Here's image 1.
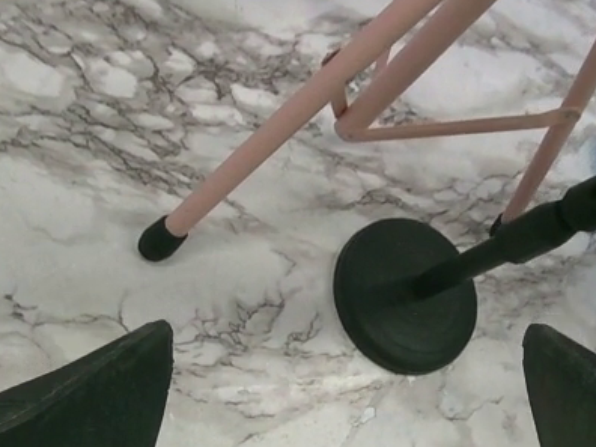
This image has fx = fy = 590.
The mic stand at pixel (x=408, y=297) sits 38 cm from the camera.
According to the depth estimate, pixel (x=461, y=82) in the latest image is 51 cm from the camera.
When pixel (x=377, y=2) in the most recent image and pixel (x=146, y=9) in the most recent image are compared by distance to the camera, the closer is pixel (x=146, y=9) in the most recent image.
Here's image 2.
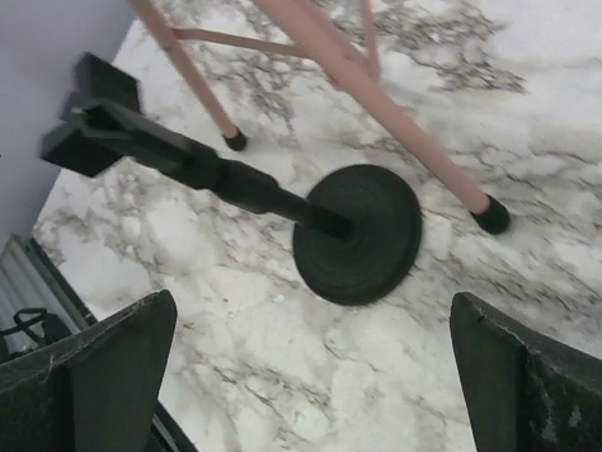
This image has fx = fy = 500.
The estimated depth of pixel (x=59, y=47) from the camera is 68 cm.
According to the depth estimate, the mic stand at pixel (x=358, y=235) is 37 cm from the camera.
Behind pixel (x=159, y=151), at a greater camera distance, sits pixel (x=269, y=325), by 20 cm.
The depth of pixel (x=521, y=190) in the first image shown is 40 cm.
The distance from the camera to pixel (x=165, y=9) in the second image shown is 64 cm.
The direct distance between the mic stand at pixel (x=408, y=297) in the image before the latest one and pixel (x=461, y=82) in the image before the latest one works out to 23 cm.
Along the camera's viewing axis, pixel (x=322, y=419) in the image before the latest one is 35 cm out.
